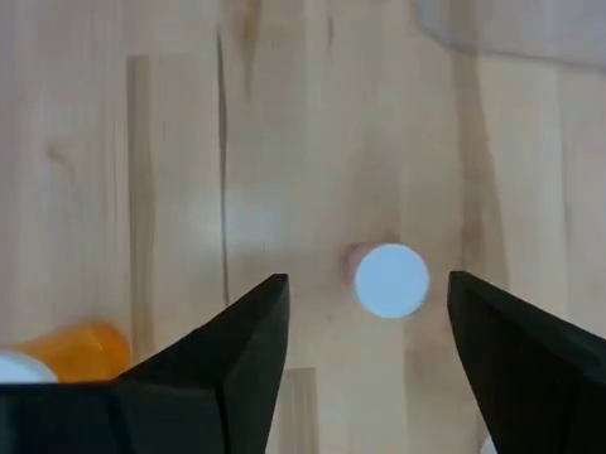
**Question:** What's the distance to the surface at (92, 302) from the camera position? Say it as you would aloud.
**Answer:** twenty centimetres

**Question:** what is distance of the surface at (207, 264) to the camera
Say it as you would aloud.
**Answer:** twenty centimetres

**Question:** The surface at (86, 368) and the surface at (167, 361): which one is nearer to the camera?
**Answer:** the surface at (167, 361)

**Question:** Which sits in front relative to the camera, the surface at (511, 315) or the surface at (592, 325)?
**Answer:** the surface at (511, 315)

